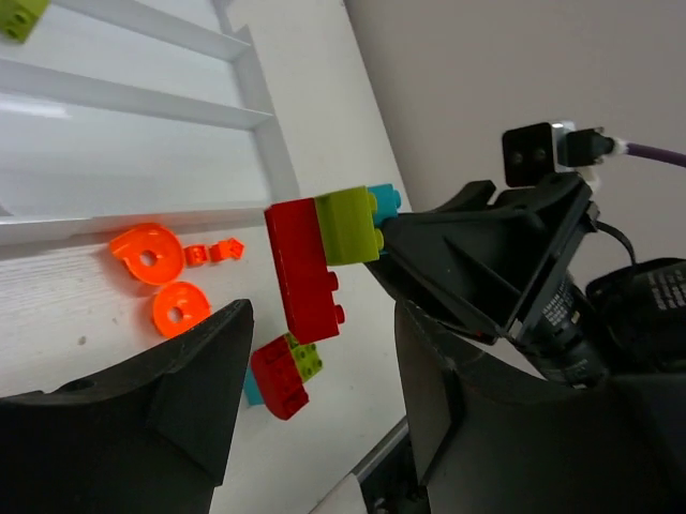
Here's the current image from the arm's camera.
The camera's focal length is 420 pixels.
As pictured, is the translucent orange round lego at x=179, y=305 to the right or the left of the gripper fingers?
left
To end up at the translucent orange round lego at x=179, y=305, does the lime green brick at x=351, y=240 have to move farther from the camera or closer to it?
farther
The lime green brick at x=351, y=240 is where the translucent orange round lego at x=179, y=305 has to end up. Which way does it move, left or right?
right
